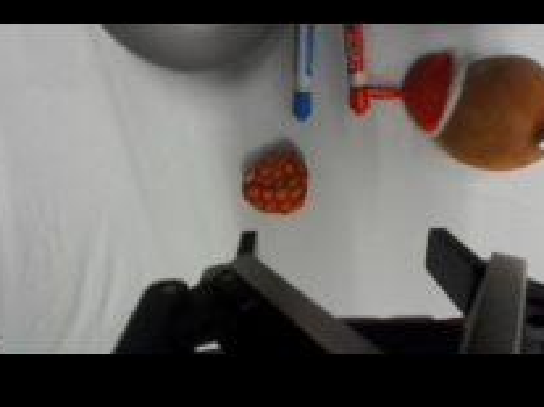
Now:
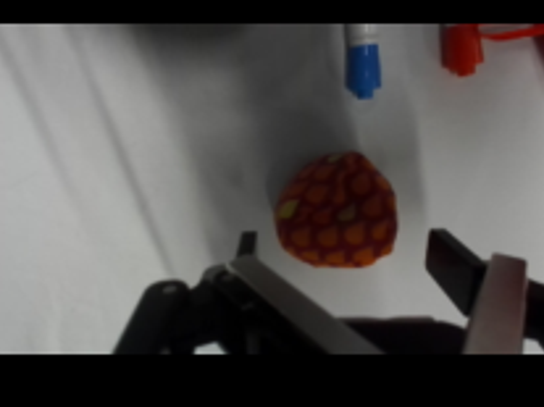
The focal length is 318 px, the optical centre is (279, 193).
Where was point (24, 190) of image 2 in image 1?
[95, 148]
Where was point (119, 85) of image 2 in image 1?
[160, 94]
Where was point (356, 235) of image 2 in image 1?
[282, 195]
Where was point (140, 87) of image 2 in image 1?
[172, 97]
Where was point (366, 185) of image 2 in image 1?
[292, 169]
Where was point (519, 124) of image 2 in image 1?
[390, 145]
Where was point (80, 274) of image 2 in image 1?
[122, 203]
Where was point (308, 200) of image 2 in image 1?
[260, 174]
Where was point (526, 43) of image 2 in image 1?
[396, 99]
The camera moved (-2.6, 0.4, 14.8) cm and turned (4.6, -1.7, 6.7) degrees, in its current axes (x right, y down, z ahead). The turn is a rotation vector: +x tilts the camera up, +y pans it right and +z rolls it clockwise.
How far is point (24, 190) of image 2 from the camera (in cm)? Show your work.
Same point in image 1: (95, 148)
Lens distortion: small
Corrected for the turn = (95, 148) rotated by (-4.6, 1.7, -6.7) degrees = (106, 195)
Shift in x = 106 - 24 = 82 px
Pixels from centre = 106 - 279 = -173 px
Depth = (focal length * move right - pixels from centre * move ahead) / shift = (318 * (-2.6) - (-173) * 14.8) / 82 = (-826.8 - (-2560.4)) / 82 = 1733.6 / 82 = 21.1 cm
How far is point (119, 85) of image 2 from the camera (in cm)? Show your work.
Same point in image 1: (160, 94)
Lens distortion: small
Corrected for the turn = (160, 94) rotated by (-4.6, 1.7, -6.7) degrees = (164, 136)
Shift in y = 136 - 85 = 51 px
Pixels from centre = 136 - 193 = -57 px
Depth = (focal length * move down - pixels from centre * move ahead) / shift = (318 * 0.4 - (-57) * 14.8) / 51 = (127.2 - (-843.6)) / 51 = 970.8 / 51 = 19.0 cm
